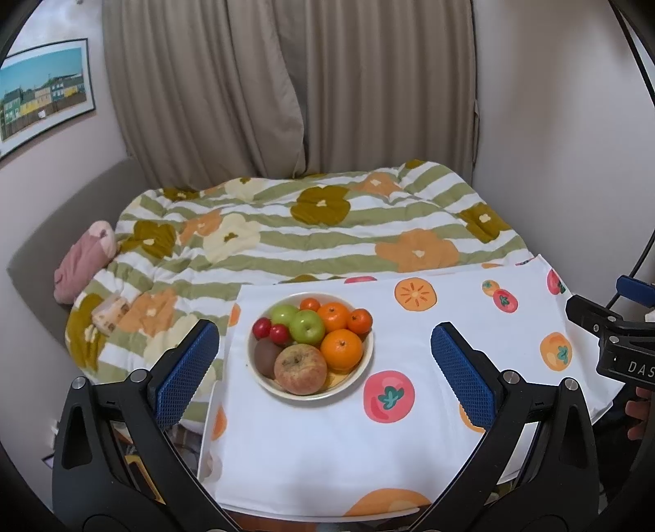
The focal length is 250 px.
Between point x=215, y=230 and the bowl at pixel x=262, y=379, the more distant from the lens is point x=215, y=230.
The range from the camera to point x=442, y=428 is 0.253 m.
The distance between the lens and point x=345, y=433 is 0.272 m.
